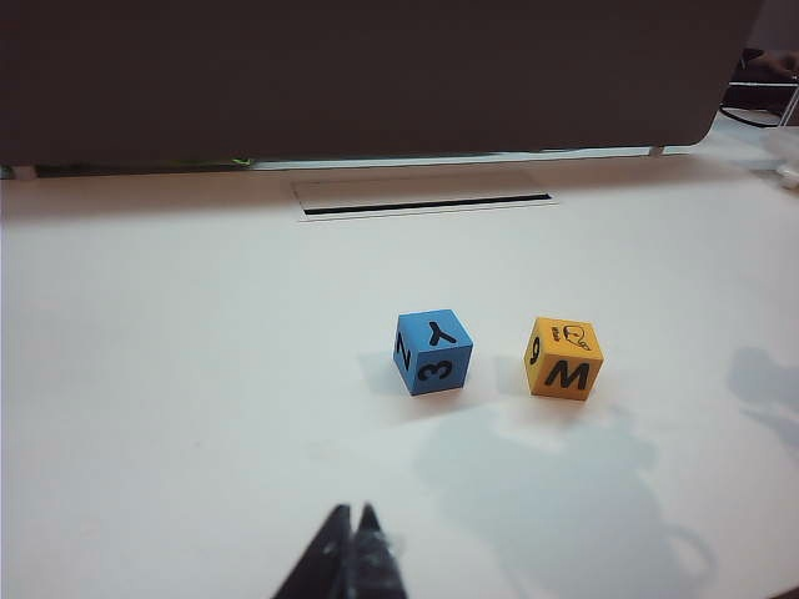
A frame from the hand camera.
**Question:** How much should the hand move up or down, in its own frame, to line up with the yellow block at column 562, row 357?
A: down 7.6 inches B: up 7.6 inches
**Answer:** A

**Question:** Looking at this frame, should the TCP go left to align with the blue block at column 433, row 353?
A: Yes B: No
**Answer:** B

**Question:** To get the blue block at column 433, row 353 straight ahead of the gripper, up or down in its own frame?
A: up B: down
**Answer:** B

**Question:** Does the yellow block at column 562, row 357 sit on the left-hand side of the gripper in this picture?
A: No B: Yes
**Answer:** A

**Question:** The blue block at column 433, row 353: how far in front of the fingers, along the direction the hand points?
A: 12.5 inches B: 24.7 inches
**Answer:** A

